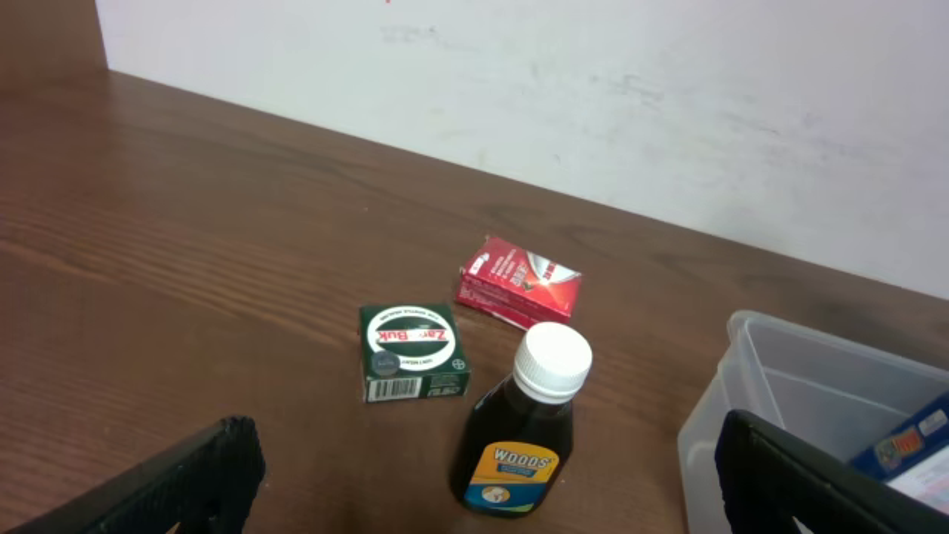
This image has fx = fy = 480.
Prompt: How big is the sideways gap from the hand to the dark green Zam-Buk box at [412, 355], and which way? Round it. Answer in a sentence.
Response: The lateral move that lines the hand up with the dark green Zam-Buk box is 4 cm left.

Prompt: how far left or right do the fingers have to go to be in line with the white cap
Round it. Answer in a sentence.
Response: The off-center distance of the white cap from the gripper centerline is 3 cm right.

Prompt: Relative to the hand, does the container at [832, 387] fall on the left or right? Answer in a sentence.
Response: Relative to the end effector, the container at [832, 387] falls on the right.

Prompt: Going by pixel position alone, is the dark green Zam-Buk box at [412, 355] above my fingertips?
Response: Yes.

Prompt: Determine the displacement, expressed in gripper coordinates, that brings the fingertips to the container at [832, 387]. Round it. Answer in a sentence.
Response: It's 23 cm right, 14 cm down and 18 cm forward in the gripper's frame.

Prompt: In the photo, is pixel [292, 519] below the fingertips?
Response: Yes.

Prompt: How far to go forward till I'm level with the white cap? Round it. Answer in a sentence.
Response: The gripper's remaining advance to be level with the white cap is 9 cm.

